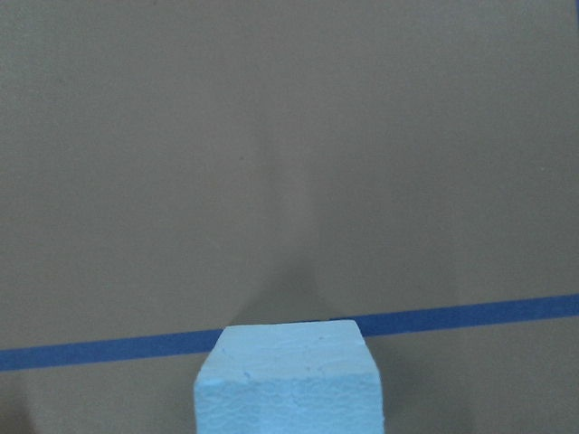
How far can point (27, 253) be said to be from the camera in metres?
0.192

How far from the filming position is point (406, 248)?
0.623 feet

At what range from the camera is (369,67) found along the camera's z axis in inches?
7.42

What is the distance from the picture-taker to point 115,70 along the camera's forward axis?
190 mm

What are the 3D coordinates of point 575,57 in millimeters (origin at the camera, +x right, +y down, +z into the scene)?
(129, -73, 187)

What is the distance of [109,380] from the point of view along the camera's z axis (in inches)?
7.56

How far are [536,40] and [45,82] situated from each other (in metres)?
0.223

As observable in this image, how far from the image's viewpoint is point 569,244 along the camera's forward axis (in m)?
0.189

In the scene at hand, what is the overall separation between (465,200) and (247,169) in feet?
0.326

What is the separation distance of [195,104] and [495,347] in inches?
6.87

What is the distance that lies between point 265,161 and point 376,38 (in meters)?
0.074

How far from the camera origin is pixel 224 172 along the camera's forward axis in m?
0.190

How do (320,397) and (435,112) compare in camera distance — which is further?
(435,112)

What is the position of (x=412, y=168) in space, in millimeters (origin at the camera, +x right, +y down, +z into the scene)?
(55, -23, 189)

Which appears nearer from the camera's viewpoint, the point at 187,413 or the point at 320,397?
the point at 320,397

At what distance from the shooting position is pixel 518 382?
190 millimetres

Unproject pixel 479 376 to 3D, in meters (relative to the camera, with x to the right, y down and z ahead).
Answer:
(0.086, 0.072, 0.190)

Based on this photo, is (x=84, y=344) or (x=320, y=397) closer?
(x=320, y=397)

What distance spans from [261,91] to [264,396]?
5.00 inches

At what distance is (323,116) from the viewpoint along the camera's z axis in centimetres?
18.9

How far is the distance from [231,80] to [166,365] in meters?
0.133
